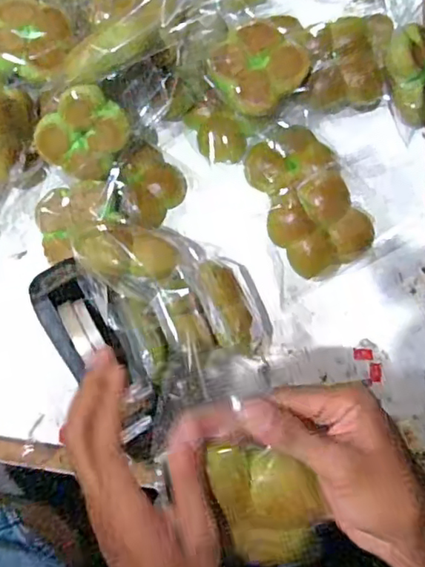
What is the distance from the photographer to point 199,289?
568 mm

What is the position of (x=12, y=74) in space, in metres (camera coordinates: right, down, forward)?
(-0.247, -0.258, 0.668)

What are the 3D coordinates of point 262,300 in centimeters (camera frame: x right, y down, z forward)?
(5.7, 1.8, 66.9)

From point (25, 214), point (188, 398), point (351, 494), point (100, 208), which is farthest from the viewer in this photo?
point (25, 214)

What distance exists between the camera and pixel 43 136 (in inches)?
24.60

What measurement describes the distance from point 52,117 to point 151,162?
0.422 feet

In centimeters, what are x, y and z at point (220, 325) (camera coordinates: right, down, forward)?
(0.7, 3.9, 56.6)

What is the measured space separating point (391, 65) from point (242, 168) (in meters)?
0.215

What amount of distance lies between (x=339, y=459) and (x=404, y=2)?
633mm

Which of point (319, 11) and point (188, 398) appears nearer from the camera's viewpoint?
point (188, 398)

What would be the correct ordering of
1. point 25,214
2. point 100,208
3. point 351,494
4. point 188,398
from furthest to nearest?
point 25,214
point 100,208
point 188,398
point 351,494

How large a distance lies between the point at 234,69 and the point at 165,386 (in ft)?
1.208

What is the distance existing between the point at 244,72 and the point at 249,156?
0.334 ft

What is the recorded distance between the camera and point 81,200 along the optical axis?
0.637m

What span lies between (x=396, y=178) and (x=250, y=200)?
17.9 centimetres

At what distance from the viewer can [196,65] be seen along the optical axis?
652 mm

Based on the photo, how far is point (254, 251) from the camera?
0.674 metres

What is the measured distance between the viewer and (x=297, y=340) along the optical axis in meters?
0.657

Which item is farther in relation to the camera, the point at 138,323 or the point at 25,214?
the point at 25,214

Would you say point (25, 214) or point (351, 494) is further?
point (25, 214)

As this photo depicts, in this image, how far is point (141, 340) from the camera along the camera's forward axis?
55.2 cm

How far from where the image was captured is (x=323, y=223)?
64.1 centimetres

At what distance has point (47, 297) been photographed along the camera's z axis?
0.567 meters
